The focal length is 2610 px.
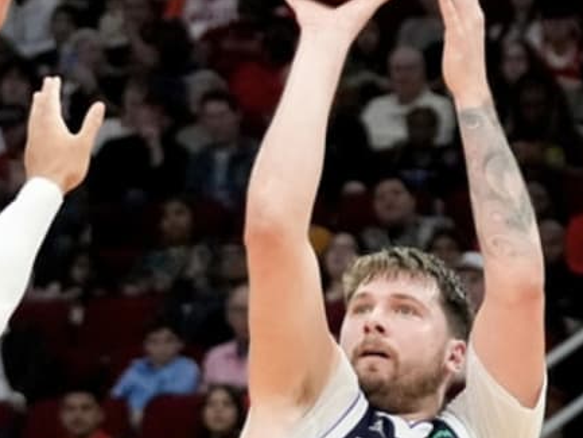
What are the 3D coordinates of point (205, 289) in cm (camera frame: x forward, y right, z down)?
(1368, -45, 37)

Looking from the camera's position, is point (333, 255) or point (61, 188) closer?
point (61, 188)

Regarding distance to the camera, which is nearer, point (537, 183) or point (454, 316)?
point (454, 316)

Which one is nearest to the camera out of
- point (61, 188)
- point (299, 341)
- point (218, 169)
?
point (299, 341)

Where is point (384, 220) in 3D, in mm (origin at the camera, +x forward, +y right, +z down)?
(13405, 475, 7)

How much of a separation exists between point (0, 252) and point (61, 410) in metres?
7.51

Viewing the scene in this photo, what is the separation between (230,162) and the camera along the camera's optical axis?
14.8 meters

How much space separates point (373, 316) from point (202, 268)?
893 cm

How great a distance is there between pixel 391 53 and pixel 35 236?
32.0 feet

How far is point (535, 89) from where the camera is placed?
46.5 ft

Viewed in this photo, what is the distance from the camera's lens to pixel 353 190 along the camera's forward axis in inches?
546

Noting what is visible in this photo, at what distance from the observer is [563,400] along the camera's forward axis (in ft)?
41.6

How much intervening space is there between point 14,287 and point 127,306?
8.38 m

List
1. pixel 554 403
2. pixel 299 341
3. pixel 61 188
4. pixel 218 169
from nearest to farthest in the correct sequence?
pixel 299 341, pixel 61 188, pixel 554 403, pixel 218 169

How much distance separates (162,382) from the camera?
43.1ft

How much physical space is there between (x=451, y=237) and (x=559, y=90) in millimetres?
1770

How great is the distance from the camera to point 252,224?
4689 mm

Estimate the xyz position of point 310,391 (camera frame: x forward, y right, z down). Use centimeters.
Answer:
(478, 3, 32)

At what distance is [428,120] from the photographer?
14389mm

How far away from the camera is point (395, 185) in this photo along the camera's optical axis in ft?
43.8

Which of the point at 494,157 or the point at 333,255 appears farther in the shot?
the point at 333,255

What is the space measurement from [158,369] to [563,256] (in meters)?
2.11

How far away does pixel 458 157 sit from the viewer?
564 inches
